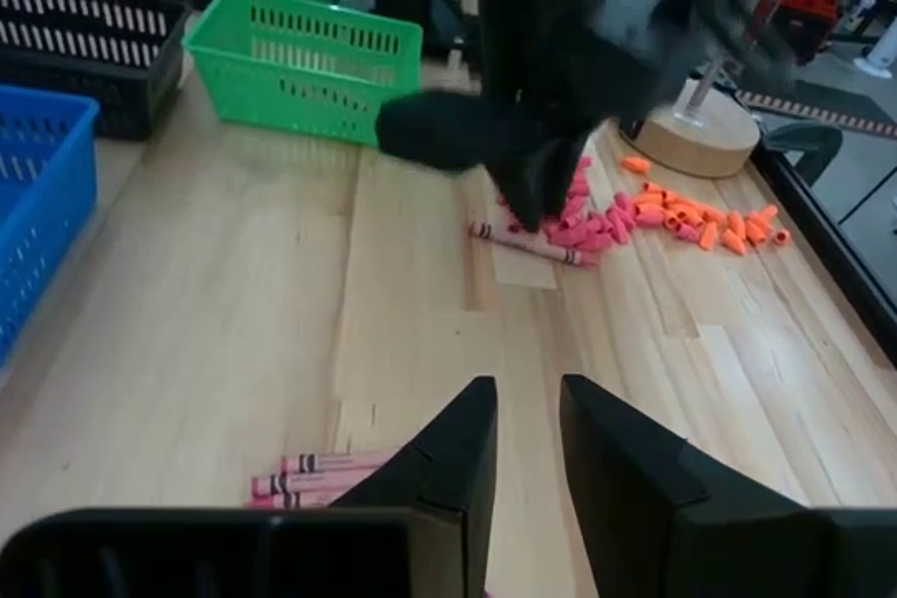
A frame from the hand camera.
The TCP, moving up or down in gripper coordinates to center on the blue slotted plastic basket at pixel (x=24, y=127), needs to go 4.3 cm up.
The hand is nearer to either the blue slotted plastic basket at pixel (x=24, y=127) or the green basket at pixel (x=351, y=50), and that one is the blue slotted plastic basket.
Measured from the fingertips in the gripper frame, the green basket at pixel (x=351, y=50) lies 12.6 cm left, 9.6 cm up and 41.2 cm forward.
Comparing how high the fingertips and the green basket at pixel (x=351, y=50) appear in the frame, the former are lower.
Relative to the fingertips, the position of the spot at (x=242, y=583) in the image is lower.
